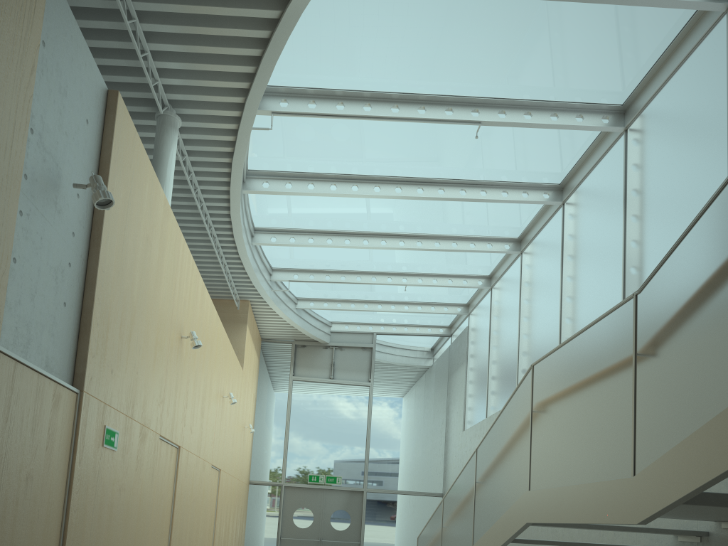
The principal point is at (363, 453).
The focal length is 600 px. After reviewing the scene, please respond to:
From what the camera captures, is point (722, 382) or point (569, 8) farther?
point (569, 8)

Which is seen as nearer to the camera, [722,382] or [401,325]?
[722,382]

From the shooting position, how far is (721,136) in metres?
5.13

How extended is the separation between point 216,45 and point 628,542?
5969 mm

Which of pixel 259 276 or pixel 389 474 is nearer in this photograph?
pixel 259 276

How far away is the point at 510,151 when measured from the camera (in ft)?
25.0

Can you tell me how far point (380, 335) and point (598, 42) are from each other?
9.55 m

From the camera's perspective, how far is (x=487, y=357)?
1187 centimetres

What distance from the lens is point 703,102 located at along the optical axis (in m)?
5.43

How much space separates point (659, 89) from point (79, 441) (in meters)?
6.48

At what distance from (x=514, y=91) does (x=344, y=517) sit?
9990 millimetres

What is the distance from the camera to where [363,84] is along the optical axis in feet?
20.9

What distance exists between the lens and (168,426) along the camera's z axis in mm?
6117

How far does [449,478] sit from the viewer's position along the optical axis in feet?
46.6

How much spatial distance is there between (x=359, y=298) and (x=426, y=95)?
265 inches

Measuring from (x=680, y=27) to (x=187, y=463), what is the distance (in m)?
6.68

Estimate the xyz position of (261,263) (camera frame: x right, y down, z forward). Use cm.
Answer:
(-183, -342, 1085)

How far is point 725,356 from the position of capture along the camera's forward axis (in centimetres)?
252

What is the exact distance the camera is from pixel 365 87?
21.1 ft

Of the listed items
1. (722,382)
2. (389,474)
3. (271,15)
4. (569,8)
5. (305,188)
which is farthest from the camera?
(389,474)

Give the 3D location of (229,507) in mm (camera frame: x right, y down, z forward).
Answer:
(-2484, 999, 11136)

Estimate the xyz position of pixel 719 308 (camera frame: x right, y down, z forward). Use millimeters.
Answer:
(1516, -620, 2574)

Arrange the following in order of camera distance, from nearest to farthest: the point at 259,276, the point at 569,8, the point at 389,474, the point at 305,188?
1. the point at 569,8
2. the point at 305,188
3. the point at 259,276
4. the point at 389,474
